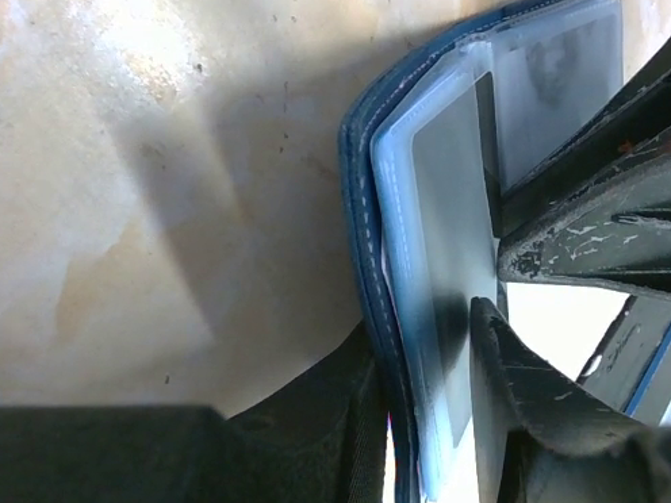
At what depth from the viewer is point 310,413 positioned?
0.082 meters

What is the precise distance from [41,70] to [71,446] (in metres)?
0.074

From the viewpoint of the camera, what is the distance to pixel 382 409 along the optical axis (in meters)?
0.120

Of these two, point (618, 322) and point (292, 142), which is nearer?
point (292, 142)

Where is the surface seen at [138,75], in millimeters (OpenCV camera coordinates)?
(-32, -29, 102)

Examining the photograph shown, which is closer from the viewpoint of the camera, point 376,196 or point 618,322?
point 376,196

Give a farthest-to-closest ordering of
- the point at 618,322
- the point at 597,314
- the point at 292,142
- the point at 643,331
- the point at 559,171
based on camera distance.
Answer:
the point at 643,331
the point at 618,322
the point at 597,314
the point at 559,171
the point at 292,142

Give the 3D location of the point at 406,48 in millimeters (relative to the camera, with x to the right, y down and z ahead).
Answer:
(17, -49, 139)

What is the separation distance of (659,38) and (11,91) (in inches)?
9.71

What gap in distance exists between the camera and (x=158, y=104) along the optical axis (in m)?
0.106

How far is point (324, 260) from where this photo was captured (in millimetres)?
138

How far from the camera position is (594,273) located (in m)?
0.153

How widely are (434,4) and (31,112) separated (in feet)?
0.307

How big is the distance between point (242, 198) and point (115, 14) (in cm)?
3.9

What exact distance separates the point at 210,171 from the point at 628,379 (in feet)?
0.891

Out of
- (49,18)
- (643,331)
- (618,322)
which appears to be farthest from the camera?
(643,331)

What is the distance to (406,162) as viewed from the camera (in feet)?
0.353

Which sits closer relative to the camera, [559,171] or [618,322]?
[559,171]

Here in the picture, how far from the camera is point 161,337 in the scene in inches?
4.59

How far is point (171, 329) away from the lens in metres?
0.117

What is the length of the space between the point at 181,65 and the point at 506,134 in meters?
0.089

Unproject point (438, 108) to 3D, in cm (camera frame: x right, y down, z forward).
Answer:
(2.2, -3.0, 12.0)

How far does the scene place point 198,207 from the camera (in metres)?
0.115
